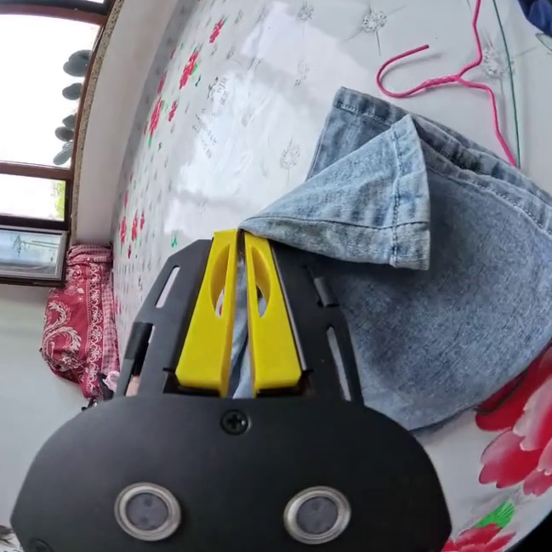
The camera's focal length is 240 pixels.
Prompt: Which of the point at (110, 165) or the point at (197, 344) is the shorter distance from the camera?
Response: point at (197, 344)

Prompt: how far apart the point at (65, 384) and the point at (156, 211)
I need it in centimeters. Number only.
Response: 166.1

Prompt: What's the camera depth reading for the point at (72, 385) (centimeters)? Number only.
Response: 125.0

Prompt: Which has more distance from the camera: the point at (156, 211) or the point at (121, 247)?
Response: point at (121, 247)

